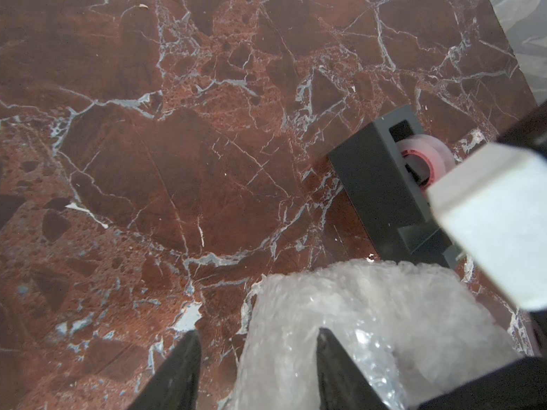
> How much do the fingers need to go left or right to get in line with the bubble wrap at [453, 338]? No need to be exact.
For the fingers to line up with the bubble wrap at [453, 338], the hand should shift 8 cm to the right.
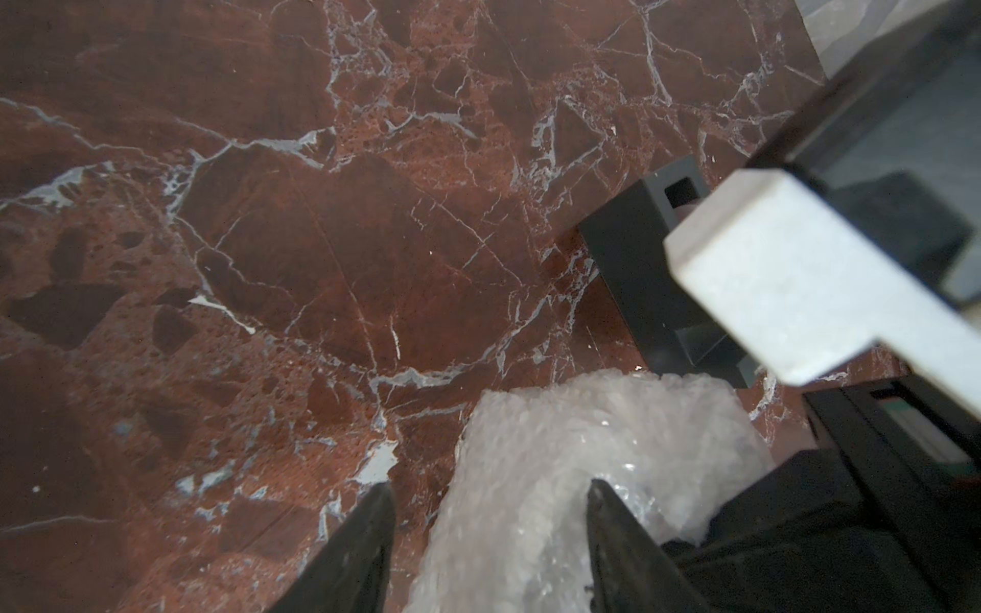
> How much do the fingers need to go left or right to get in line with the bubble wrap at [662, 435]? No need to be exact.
For the fingers to line up with the bubble wrap at [662, 435], the hand should shift 6 cm to the right.
